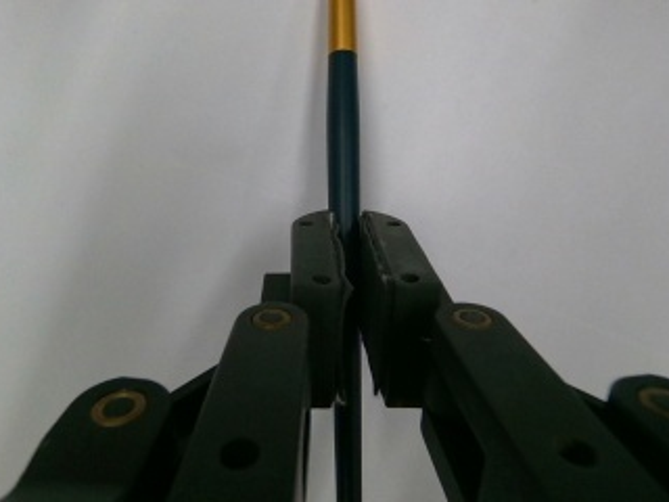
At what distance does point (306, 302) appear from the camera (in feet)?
0.25

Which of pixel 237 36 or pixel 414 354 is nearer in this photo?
pixel 414 354

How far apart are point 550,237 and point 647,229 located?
1.12 inches

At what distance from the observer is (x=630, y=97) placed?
5.19 inches

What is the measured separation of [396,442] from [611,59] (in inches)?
4.85

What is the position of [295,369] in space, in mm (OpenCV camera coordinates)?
(-5, 16, 61)

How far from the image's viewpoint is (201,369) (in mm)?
119

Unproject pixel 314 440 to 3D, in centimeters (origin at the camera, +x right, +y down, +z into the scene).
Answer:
(-0.5, 4.5, 10.8)

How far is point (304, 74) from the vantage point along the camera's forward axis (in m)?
0.12

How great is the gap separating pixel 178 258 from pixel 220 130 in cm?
3.6

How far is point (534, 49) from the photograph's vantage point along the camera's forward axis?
0.425 ft

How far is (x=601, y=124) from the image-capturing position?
13.1cm

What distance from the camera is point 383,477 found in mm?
122

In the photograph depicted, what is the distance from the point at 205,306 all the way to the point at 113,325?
0.081 ft

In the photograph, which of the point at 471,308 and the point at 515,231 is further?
the point at 515,231

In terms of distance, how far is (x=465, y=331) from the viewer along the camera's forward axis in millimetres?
70

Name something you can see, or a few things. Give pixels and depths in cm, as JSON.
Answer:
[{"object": "dark pencil", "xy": [343, 137], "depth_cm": 10.7}]
